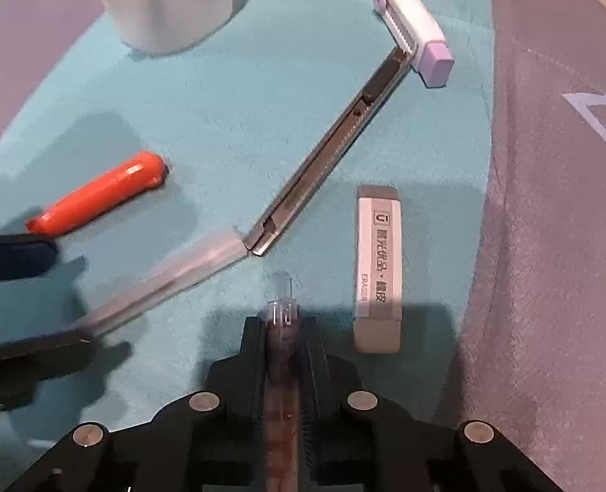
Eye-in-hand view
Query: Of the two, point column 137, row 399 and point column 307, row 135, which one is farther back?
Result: Point column 307, row 135
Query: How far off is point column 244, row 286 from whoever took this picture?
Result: 5.3in
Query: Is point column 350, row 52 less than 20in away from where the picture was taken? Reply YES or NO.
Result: YES
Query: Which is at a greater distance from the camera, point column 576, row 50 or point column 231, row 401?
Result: Point column 576, row 50
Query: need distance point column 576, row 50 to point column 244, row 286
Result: 10.7in
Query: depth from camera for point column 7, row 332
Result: 4.8in
